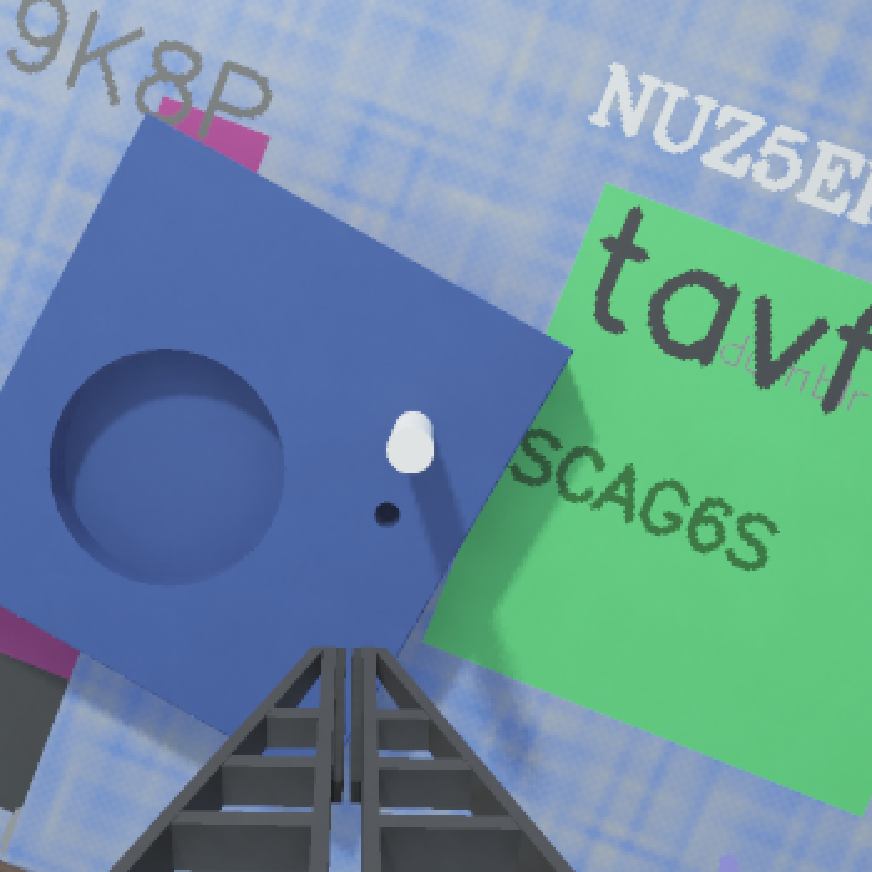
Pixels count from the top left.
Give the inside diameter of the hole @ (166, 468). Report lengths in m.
0.053
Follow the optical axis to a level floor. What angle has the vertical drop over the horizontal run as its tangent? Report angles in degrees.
85
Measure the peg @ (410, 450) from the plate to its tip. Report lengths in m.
0.044
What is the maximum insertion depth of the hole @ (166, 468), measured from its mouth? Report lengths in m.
0.010
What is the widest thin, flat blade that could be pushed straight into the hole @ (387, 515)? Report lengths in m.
0.006
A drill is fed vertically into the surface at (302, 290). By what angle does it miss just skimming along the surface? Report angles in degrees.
90
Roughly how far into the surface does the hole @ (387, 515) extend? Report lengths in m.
0.010
